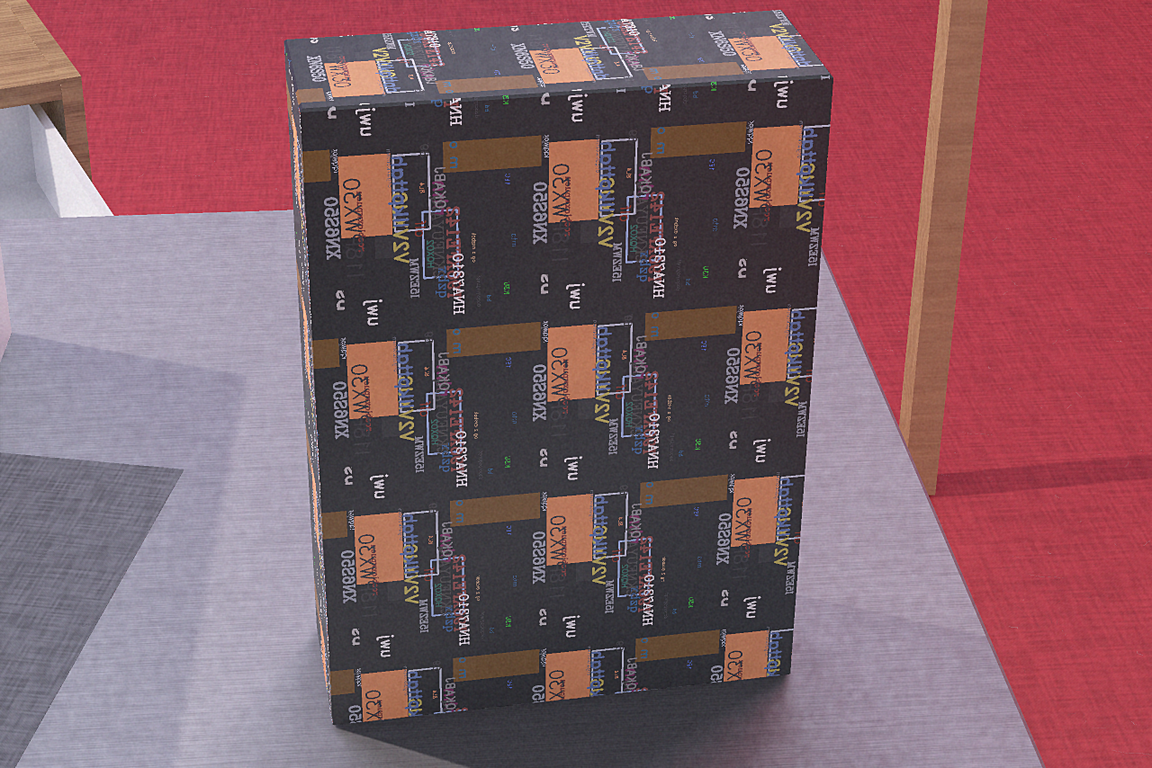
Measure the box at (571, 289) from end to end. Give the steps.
Actual size ≈ 22.3 cm
Opposite edges: (556, 23), (594, 695)
Size in pixels = sqrt((594 - 556)^2 + (695 - 23)^2) = 673 px
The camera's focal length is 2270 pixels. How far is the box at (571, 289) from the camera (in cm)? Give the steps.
Distance from the camera = focal length * actual size / size in pixels = 2270 * 22.3 / 673 = 75.2 cm
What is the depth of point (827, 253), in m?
2.741
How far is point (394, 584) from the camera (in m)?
0.716
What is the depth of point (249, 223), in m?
1.063
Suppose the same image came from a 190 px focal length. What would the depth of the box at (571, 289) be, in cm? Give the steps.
Distance from the camera = focal length * actual size / size in pixels = 190 * 22.3 / 673 = 6.3 cm
